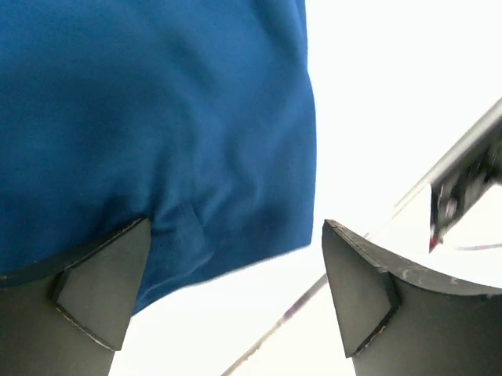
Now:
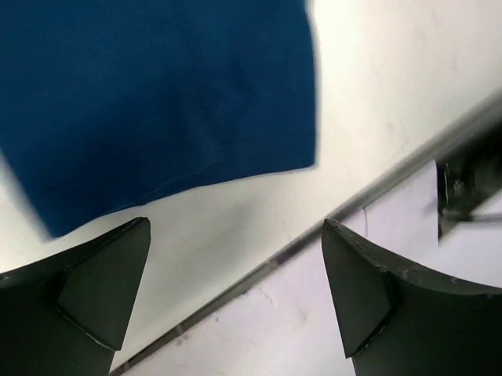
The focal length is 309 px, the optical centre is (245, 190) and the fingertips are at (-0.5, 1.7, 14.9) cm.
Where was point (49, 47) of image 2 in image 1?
out of view
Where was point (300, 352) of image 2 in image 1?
out of view
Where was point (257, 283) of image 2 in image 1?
[267, 338]
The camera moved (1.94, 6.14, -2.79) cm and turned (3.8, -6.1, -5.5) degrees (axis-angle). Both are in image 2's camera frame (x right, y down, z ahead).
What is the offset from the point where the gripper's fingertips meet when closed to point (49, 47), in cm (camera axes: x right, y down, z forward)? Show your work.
Match in image 1: out of view, so can't triangulate
Depth ≈ 14.7 cm
Right of the camera ≈ -9.5 cm
Down from the camera ≈ -6.9 cm
Offset = (right, down, depth) - fingertips = (-9.5, -6.9, 14.7) - (-0.5, 1.7, 14.9) = (-9.0, -8.6, -0.2) cm
Between the fingers? no
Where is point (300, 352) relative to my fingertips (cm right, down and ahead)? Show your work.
Match in image 1: out of view, so can't triangulate
Depth ≈ 32.9 cm
Right of the camera ≈ 5.9 cm
Down from the camera ≈ 17.4 cm
Offset = (right, down, depth) - fingertips = (5.9, 17.4, 32.9) - (-0.5, 1.7, 14.9) = (6.4, 15.7, 18.0) cm
Between the fingers? no
